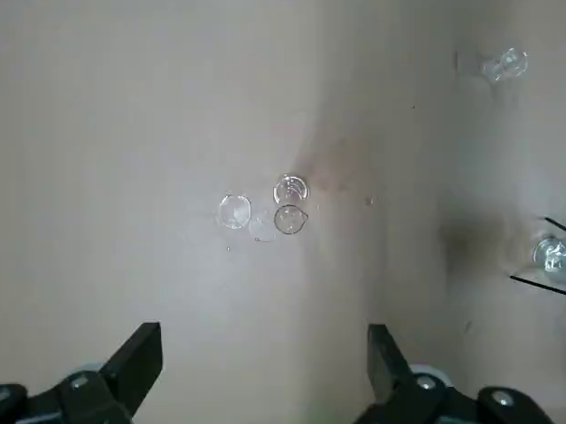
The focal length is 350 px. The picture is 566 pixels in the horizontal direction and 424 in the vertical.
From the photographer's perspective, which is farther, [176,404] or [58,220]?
[176,404]

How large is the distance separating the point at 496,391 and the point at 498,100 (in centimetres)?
58.7

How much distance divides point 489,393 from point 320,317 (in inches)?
21.43

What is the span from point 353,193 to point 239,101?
9.32 inches

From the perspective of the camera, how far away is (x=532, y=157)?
0.57 m

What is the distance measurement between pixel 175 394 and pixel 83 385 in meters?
0.65

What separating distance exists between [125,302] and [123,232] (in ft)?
0.42

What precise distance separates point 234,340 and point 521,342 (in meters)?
0.52

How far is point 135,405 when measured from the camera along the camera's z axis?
0.12 metres

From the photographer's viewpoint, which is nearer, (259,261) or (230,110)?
(230,110)

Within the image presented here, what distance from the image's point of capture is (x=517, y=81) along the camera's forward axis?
1.798ft

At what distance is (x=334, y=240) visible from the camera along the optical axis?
596 mm

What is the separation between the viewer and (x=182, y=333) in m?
0.63

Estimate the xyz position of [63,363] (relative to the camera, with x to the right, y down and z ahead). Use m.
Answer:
(-0.405, 0.280, 0.641)

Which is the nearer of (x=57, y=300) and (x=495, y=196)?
(x=495, y=196)

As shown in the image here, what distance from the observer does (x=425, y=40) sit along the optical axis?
539 millimetres

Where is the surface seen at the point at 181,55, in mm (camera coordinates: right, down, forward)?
(-158, -243, 546)

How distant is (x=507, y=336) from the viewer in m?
0.62

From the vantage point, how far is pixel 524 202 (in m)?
0.58

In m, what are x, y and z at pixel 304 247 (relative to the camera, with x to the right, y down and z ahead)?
(0.036, 0.060, 0.598)

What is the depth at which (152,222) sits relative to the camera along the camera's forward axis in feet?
1.95
